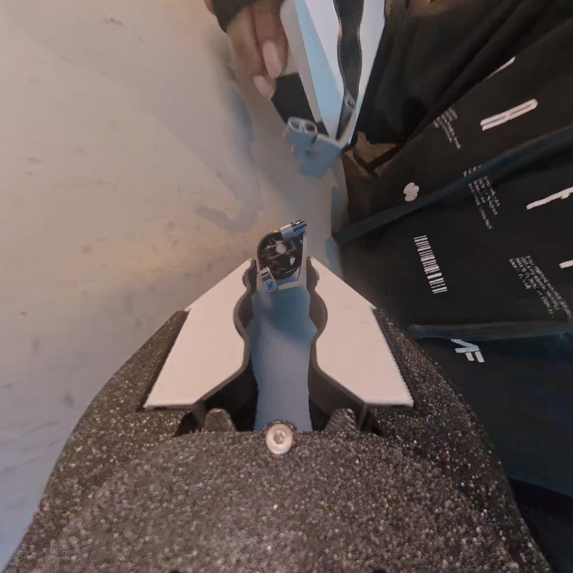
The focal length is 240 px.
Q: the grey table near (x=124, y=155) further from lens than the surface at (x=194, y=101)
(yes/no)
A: No.
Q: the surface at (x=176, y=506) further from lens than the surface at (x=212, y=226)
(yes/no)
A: No.
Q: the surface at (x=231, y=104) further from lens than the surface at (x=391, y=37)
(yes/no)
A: No.
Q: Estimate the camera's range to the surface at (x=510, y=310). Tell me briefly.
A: Somewhere near 0.164 metres.
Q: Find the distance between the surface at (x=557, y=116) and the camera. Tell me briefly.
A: Close to 0.169 metres.
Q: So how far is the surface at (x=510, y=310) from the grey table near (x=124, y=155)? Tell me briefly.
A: Best guess: 0.256 metres.
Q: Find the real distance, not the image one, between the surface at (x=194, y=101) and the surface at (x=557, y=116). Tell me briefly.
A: ~0.256 metres
